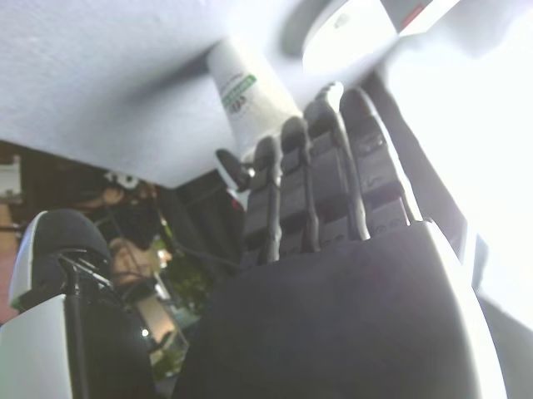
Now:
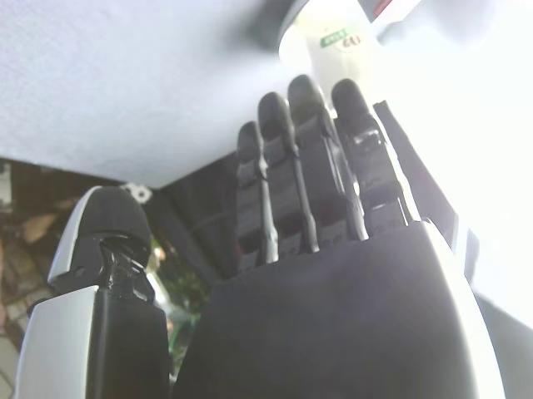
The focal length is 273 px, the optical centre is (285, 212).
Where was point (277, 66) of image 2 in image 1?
[299, 73]
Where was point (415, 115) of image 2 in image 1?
[428, 122]
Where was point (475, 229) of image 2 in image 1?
[483, 234]
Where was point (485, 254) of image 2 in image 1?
[493, 259]
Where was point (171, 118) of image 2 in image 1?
[198, 119]
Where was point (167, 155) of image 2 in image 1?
[188, 155]
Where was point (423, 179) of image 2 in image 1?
[433, 184]
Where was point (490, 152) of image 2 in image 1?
[500, 160]
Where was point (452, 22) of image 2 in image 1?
[466, 34]
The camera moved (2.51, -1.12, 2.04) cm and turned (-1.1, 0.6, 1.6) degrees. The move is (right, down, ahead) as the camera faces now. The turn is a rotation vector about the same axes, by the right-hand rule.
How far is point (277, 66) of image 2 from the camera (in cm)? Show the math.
Same point in image 1: (299, 73)
Lens distortion: small
Corrected for the turn = (299, 73) rotated by (1.1, -0.6, -1.6) degrees = (292, 66)
Disparity in x = 292 - 277 = 15 px
Pixels from centre = 292 - 285 = 7 px
Depth = (focal length * move right - pixels from centre * move ahead) / disparity = (273 * 2.51 - 7 * 2.04) / 15 = (685.23 - 14.28) / 15 = 670.95 / 15 = 44.7 cm
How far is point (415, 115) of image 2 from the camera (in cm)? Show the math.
Same point in image 1: (428, 122)
Lens distortion: small
Corrected for the turn = (428, 122) rotated by (1.1, -0.6, -1.6) degrees = (423, 113)
Disparity in x = 423 - 415 = 8 px, too small to triangulate
Estimated depth ≈ 61.7 cm
